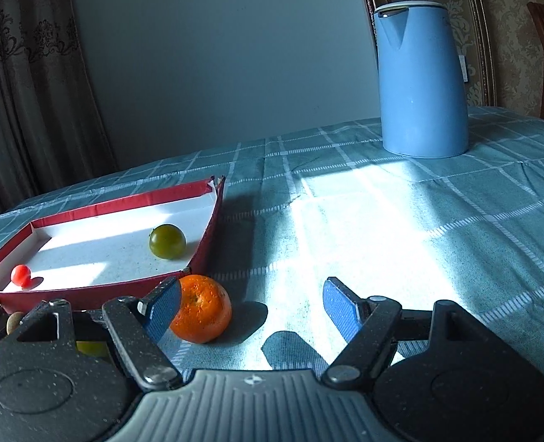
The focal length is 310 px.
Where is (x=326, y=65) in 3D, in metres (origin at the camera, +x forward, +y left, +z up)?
(0.996, -0.198, 0.544)

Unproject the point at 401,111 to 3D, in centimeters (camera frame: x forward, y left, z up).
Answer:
(41.3, -19.4, 15.9)

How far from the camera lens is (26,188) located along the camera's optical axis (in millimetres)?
883

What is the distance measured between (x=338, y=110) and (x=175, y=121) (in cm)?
67.5

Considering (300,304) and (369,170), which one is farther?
(369,170)

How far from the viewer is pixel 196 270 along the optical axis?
9.23 inches

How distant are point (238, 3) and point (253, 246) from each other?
106.0cm

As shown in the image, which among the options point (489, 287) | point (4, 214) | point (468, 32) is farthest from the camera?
point (468, 32)

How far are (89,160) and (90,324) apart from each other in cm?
145.6

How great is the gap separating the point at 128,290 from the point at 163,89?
1189mm

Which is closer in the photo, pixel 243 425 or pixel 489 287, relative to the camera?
pixel 243 425

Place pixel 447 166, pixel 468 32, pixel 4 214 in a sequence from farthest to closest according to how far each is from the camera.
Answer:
pixel 468 32 → pixel 4 214 → pixel 447 166

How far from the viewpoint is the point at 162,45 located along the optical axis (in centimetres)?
108.0

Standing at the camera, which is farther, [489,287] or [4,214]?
[4,214]

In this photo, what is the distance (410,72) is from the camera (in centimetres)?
37.6

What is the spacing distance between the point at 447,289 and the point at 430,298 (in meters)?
0.016

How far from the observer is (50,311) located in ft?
0.244

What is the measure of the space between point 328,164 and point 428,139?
158mm

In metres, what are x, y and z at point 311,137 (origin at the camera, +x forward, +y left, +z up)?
(0.621, -0.083, 0.170)

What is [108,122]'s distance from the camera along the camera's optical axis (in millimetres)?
1297

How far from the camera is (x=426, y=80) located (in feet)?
1.208

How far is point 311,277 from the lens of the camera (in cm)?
23.1

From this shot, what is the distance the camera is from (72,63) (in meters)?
1.120
